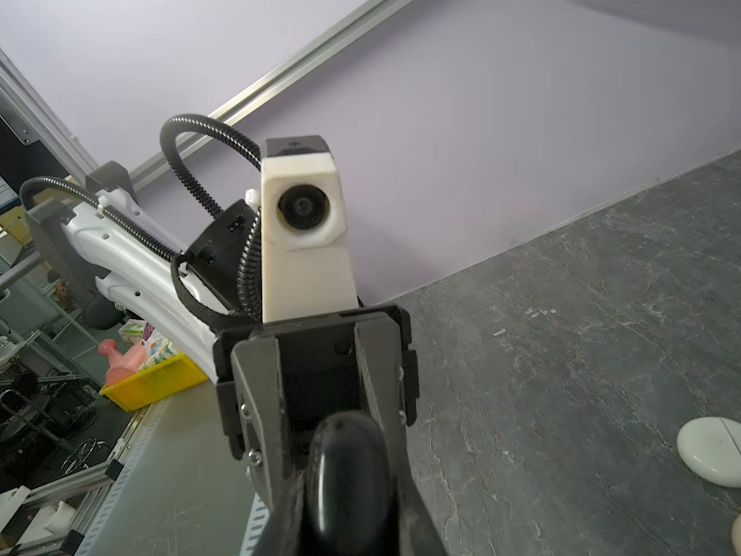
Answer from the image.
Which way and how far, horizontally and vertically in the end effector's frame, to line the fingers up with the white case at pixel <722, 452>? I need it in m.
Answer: right by 0.282 metres and down by 0.139 metres
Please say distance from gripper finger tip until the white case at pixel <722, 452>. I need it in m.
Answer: roughly 0.340 metres
